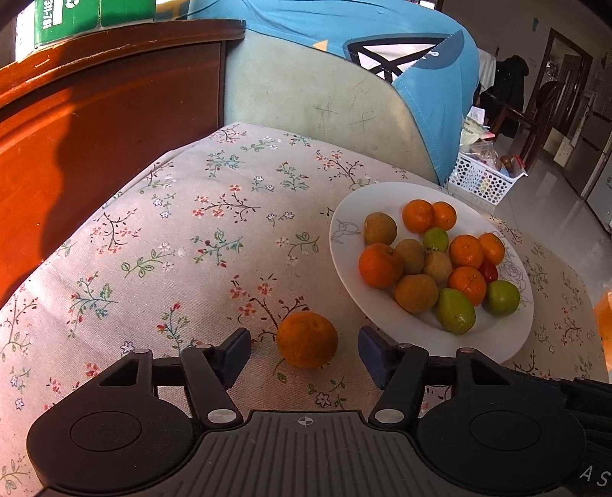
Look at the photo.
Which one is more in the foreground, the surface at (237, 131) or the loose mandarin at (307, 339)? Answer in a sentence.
I'd say the loose mandarin at (307, 339).
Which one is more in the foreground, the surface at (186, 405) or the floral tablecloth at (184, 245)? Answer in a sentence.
I'd say the surface at (186, 405).
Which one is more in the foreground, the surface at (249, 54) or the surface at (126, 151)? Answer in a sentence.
I'd say the surface at (126, 151).
